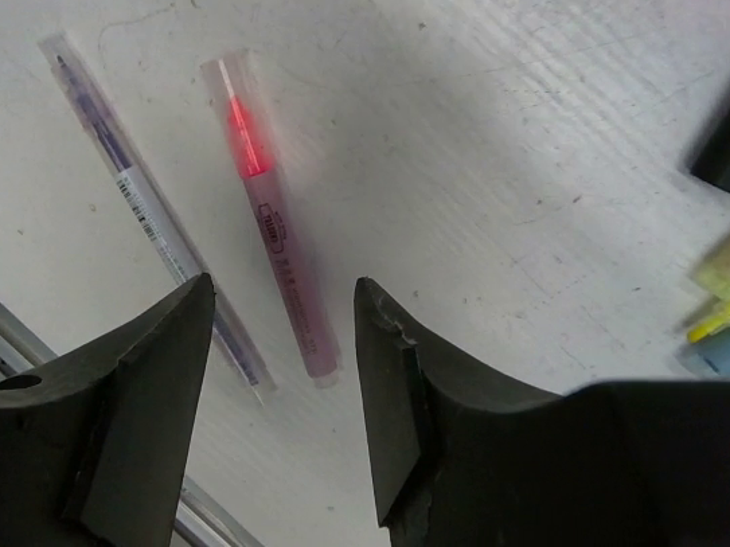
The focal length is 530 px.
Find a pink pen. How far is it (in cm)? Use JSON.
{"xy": [237, 104], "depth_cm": 17.7}
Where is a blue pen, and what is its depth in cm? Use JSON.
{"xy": [147, 203], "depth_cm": 19.0}
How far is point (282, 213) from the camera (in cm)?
18.4
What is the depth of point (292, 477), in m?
0.22
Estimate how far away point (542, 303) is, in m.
0.17
